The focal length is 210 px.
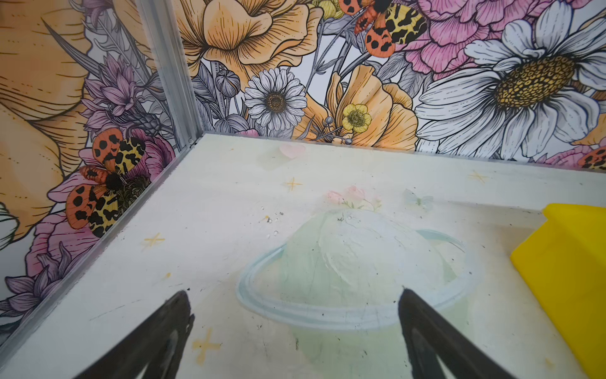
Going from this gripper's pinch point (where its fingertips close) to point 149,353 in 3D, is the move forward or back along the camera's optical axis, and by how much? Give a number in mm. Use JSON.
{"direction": "back", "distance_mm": 25}

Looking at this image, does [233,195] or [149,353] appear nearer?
[149,353]

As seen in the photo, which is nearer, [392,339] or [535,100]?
[392,339]

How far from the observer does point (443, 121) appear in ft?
1.383

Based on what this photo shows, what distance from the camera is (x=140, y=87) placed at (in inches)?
14.08

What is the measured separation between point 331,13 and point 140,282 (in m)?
0.435

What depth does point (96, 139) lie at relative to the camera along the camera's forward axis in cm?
29.2

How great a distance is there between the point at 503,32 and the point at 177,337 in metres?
0.524

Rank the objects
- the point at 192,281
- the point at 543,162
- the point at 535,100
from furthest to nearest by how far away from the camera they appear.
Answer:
the point at 543,162 → the point at 535,100 → the point at 192,281

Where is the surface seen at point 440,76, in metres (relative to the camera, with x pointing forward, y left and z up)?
(0.377, -0.257, 0.176)

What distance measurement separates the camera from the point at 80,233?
0.283 meters

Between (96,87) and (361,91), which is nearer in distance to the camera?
(96,87)

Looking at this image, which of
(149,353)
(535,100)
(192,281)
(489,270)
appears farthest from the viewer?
(535,100)

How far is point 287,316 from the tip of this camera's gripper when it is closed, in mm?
129

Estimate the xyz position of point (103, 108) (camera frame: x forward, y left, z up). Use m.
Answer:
(0.296, 0.269, 0.097)

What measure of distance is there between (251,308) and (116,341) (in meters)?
0.115

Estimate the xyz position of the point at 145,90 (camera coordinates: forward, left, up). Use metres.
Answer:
(0.368, 0.261, 0.148)

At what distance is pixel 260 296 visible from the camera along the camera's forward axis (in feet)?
0.707

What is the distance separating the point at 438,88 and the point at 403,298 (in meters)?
0.420

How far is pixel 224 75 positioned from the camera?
1.401 feet

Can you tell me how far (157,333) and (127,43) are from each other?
40.8 cm

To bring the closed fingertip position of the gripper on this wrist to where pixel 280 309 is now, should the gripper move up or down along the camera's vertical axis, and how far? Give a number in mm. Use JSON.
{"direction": "down", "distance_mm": 65}

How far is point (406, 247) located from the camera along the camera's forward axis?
0.870 ft

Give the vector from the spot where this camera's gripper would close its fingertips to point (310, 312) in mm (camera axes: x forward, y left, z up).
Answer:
(112, -14, -67)

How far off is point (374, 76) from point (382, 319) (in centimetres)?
36.3

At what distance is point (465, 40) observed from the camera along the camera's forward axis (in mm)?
342

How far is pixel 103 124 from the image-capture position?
0.979 ft
